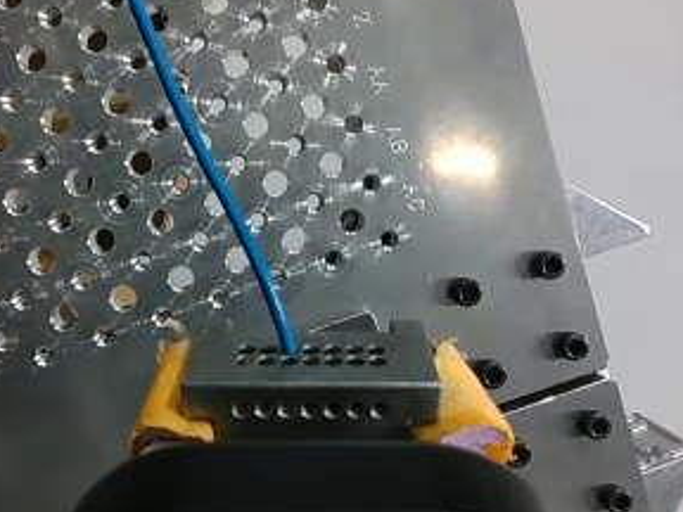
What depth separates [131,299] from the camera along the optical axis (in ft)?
0.755

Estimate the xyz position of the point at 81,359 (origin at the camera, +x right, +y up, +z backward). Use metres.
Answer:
(-0.085, -0.034, -0.230)

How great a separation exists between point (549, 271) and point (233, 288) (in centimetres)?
10.6

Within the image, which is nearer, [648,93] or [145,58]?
[145,58]

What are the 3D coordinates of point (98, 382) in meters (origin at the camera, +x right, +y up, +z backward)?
(-0.080, -0.042, -0.232)

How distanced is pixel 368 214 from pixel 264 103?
50 millimetres

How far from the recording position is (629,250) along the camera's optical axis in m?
0.280

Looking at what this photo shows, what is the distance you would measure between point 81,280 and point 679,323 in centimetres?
22.7

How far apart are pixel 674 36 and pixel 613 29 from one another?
0.023m

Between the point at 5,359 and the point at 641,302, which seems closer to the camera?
the point at 5,359

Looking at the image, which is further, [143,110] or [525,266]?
[525,266]

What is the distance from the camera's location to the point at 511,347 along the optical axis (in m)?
0.250

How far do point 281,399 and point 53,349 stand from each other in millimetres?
148

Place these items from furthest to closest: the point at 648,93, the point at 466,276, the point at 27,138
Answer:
the point at 648,93, the point at 466,276, the point at 27,138

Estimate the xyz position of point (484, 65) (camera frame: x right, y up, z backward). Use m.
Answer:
(0.047, 0.062, -0.239)

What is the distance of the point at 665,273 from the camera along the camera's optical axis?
284 mm

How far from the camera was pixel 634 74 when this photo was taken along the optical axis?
0.867 ft

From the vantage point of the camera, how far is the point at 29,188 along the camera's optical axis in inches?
8.75

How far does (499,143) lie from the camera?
24.2 cm

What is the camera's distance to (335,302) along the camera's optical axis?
24.0 cm

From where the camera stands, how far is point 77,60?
0.220 m

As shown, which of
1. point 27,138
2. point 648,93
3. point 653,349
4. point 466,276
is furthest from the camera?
point 653,349

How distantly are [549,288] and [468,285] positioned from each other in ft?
0.096
